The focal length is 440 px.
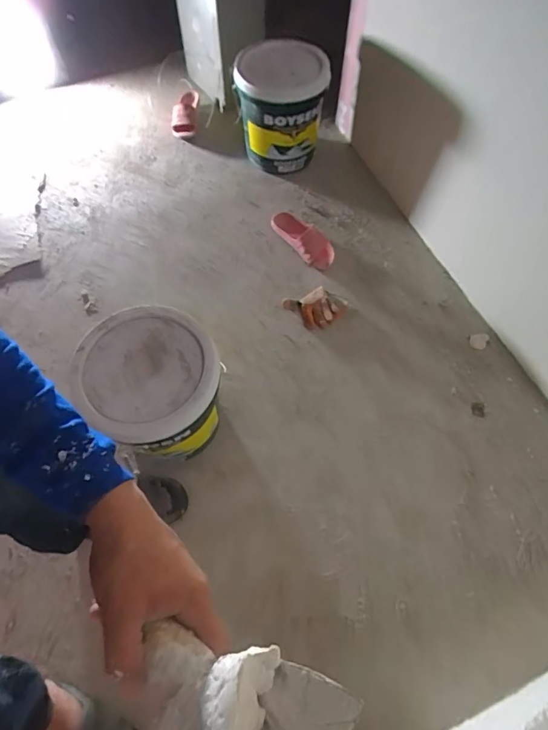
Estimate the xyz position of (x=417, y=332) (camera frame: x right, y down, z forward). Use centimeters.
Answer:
(44.2, -10.0, 135.5)

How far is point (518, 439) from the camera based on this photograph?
1.189 metres

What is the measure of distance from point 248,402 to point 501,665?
0.852m

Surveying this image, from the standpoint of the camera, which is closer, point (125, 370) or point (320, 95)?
point (125, 370)

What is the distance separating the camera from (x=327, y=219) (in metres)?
1.548

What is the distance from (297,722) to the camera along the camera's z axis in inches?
9.58

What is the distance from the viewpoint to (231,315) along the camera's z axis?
1361mm

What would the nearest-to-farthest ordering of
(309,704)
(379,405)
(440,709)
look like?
(309,704) < (440,709) < (379,405)

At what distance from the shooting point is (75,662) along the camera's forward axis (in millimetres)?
958

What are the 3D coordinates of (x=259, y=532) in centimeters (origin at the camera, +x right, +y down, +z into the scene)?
(-3.7, 41.8, 109.5)

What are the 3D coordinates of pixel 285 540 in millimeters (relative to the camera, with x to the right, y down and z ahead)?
(29, 434, 1082)

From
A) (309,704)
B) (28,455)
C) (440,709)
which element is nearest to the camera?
(309,704)

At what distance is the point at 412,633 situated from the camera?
985mm

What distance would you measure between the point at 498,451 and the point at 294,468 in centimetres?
55.1

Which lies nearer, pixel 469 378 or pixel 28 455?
pixel 28 455

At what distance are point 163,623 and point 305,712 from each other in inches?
4.19

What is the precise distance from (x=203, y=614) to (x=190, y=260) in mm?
1300

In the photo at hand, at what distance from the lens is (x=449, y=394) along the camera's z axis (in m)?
1.276

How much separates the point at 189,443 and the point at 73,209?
40.62 inches

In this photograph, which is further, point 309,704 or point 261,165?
point 261,165

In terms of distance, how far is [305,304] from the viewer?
4.496 ft

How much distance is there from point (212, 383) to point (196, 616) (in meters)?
0.624

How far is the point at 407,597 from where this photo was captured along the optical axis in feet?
3.337
